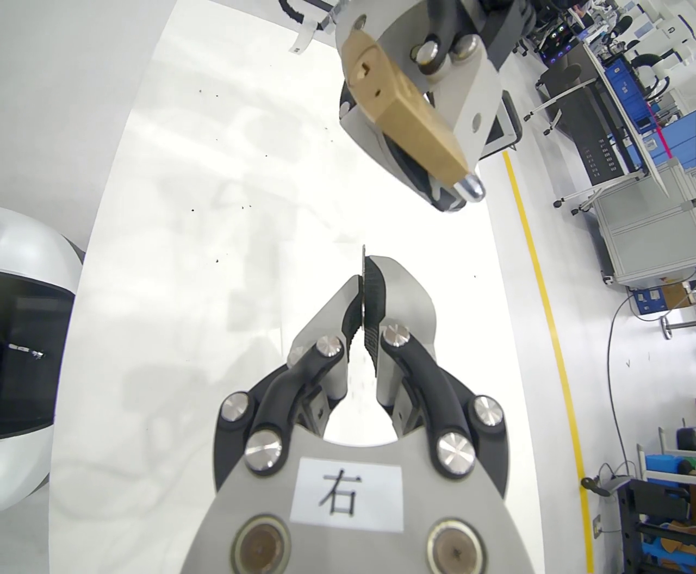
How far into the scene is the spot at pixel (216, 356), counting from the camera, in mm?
approx. 260 mm
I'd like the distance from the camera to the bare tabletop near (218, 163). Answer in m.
approx. 0.322 m
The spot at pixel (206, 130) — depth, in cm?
approx. 32.8 cm
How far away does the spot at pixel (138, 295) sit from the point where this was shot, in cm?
approx. 24.8 cm
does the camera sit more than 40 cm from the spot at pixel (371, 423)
no
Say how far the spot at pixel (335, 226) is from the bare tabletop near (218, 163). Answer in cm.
approx. 17.2 cm
